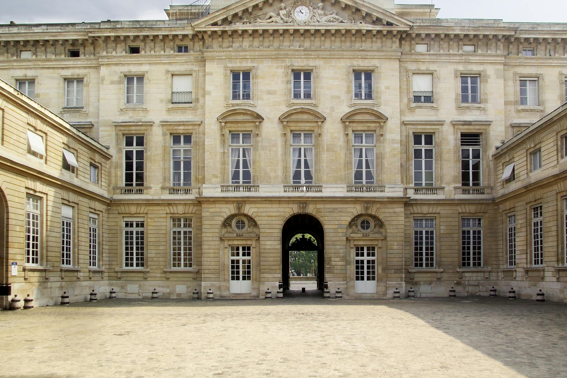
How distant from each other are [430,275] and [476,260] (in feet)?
9.90

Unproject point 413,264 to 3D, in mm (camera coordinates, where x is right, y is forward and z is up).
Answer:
(7627, 37799, -4428)

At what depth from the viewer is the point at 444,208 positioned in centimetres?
3779

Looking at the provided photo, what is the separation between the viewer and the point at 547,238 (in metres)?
30.3

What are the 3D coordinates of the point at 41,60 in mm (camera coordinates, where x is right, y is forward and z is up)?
(-14585, 39339, 7762)

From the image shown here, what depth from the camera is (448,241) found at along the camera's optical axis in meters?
37.7

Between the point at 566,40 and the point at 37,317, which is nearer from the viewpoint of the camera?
the point at 37,317

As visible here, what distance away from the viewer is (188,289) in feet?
123

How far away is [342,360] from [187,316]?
450 inches

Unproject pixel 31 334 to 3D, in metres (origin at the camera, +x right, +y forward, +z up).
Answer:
(-7.03, 18.43, -4.05)

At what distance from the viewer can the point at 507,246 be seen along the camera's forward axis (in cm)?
3668

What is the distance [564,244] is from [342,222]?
12.0 meters

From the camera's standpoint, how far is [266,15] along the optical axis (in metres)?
37.5

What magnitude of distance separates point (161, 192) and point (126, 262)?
14.9 feet

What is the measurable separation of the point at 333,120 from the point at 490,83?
9.83 metres

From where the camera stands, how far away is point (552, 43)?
126 ft

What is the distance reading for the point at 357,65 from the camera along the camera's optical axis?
123ft

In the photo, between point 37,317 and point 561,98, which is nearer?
point 37,317

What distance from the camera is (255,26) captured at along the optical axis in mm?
37081

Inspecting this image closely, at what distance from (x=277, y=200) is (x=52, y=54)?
16.5m
